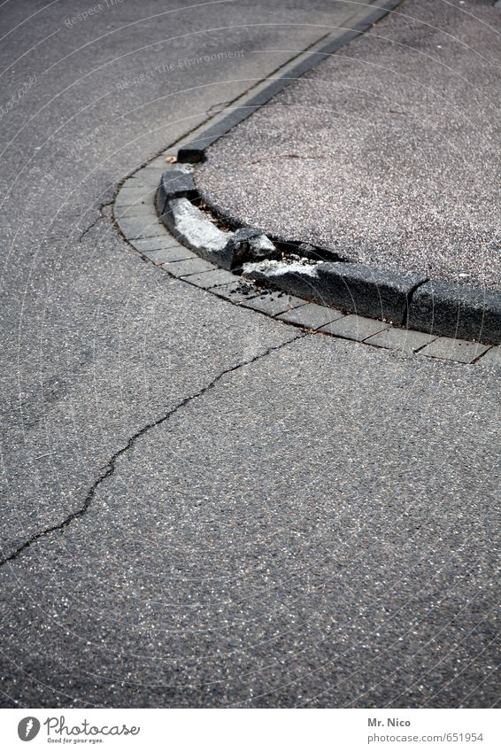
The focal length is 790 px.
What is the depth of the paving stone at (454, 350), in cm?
379.5
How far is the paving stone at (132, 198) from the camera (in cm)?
566.8
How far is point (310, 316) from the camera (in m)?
4.125
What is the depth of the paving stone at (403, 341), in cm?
389.5
